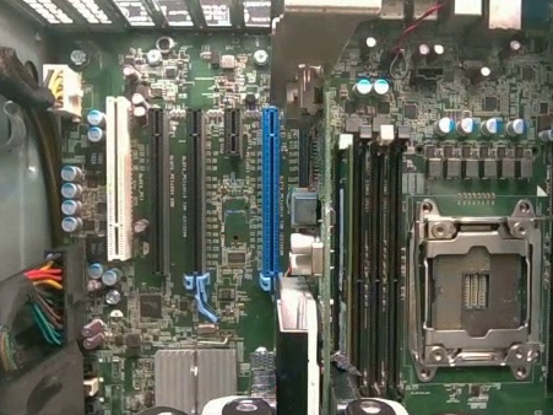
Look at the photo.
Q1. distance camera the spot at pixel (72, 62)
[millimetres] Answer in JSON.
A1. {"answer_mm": 265}

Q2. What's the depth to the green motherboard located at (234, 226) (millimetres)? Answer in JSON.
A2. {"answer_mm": 269}

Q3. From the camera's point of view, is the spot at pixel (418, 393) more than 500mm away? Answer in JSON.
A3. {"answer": false}

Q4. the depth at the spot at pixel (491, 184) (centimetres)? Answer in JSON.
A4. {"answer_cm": 27.1}

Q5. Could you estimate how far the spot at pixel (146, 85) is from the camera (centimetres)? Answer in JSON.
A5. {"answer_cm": 26.6}

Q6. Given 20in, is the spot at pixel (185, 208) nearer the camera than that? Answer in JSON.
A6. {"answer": true}

